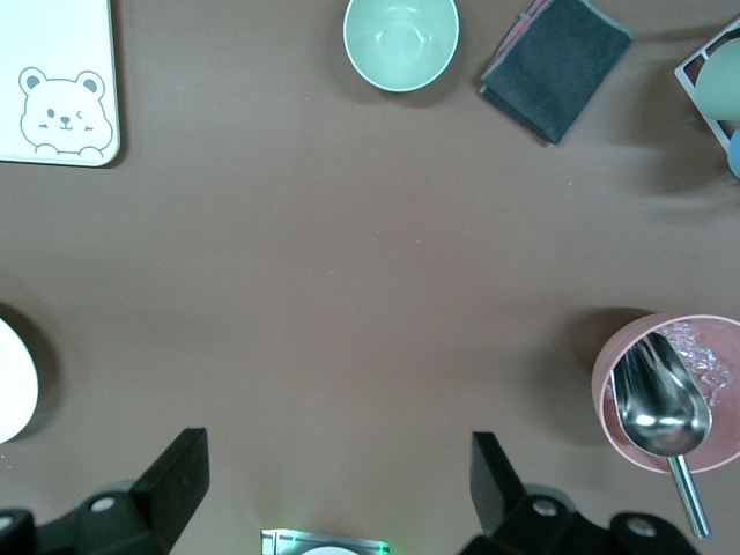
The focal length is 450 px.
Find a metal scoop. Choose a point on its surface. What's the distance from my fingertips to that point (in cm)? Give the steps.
Where the fingertips would meet: at (343, 442), depth ≈ 16.4 cm
Metal scoop: at (664, 411), depth ≈ 52.3 cm
Ahead = object depth - fingertip depth = 52.3 - 16.4 = 35.9 cm
Right of the fingertips ≈ 35.5 cm
Down from the fingertips ≈ 9.6 cm
Straight-line distance = √(ahead² + right² + down²) = √(35.9² + 35.5² + 9.6²) = 51.4 cm
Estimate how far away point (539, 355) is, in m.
0.591
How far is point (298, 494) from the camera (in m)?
0.655
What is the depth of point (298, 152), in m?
0.545
